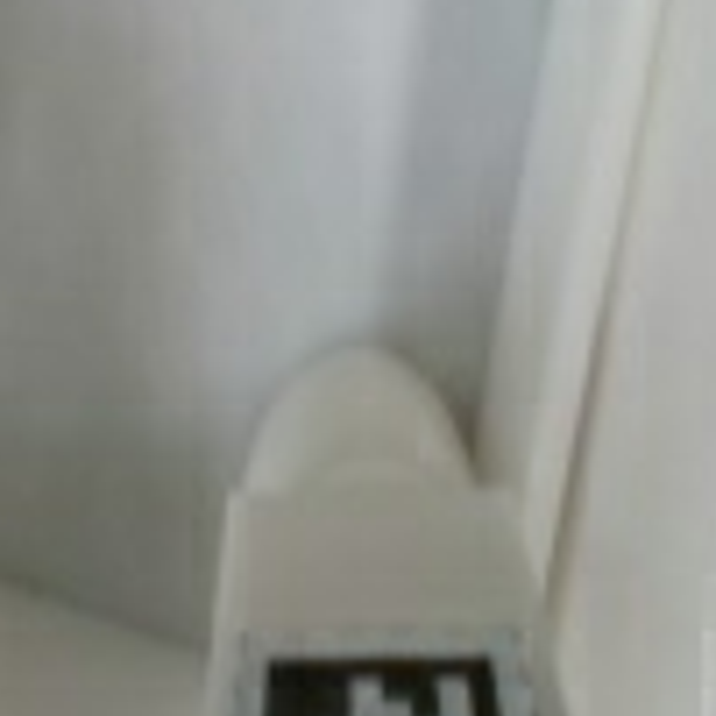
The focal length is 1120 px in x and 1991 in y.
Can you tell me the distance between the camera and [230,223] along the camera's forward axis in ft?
0.475

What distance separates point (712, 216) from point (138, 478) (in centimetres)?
7.5

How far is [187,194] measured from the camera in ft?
0.472

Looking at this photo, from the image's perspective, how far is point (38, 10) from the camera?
0.139 m

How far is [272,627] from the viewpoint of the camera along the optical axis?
9.1cm

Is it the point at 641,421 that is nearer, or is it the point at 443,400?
the point at 641,421

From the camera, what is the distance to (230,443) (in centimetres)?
15.0

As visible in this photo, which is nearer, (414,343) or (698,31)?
(698,31)

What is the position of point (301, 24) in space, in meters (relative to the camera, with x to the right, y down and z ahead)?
(-0.007, -0.023, 0.142)

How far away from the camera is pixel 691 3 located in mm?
117

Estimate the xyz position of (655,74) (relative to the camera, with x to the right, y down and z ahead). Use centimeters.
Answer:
(3.1, -1.6, 11.8)

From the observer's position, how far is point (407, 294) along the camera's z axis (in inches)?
5.83

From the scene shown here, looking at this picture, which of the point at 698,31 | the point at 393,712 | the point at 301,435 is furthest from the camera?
the point at 301,435

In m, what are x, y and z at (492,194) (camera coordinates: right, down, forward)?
(0.017, -0.012, 0.147)

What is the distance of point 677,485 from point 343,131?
0.158 feet

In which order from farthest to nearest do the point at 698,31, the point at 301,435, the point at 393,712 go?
the point at 301,435, the point at 698,31, the point at 393,712

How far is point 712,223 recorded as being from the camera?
0.121 m

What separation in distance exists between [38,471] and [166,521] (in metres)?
0.017

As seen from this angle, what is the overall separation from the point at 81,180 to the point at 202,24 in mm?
19

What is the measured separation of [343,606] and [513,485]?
4.1 cm

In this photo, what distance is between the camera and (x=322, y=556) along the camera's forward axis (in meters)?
0.098

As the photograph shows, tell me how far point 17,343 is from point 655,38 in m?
0.082
